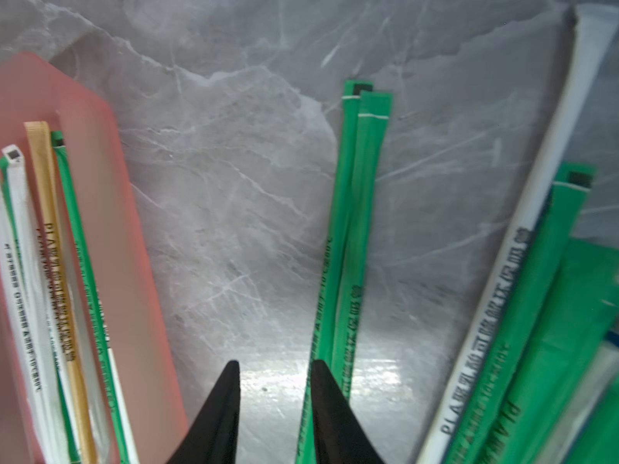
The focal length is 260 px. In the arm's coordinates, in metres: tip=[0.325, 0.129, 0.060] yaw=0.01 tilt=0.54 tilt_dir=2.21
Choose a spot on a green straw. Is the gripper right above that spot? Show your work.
Green straw: pixel (323, 335)
Going straight down, the gripper lands at: (306, 325)
Error right in the image ≈ 0.010 m
Error up in the image ≈ -0.002 m
Image right, in the arm's axes = (cos(yaw), sin(yaw)) = (cos(0.01), sin(0.01)) = (1.000, 0.010)
Image up, in the arm's axes = (-sin(yaw), cos(yaw)) = (-0.010, 1.000)
Move = error right × image right + error up × image up = 0.010 × (1.000, 0.010) + (-0.002) × (-0.010, 1.000) = (0.010, -0.002) m
Goal = tip + move = (0.325, 0.129) + (0.010, -0.002) = (0.335, 0.127) m
Distance to move = √(0.010² + (-0.002)²) = 0.010 m
Lined up (within 0.02 m)? 0.010 < 0.02, so yes
